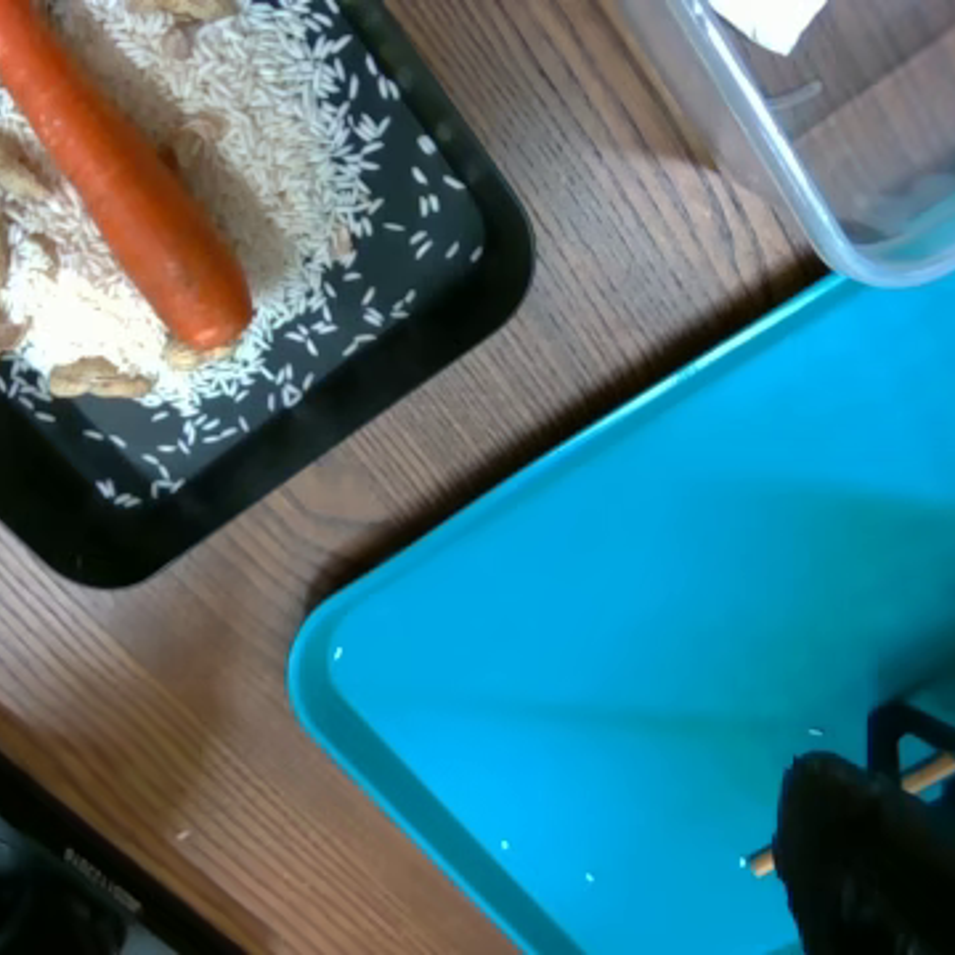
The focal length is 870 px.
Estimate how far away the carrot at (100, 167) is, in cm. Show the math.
Physical size ≈ 2.4 cm
Endpoints: (74, 185), (145, 138)
Size in pixels = √((145 - 74)² + (185 - 138)²) = 85 px
Distance = focal length × physical size / size in pixels = 870 × 2.4 / 85 = 24.6 cm
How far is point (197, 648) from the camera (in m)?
0.346
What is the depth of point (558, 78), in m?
0.254
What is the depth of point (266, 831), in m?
0.388
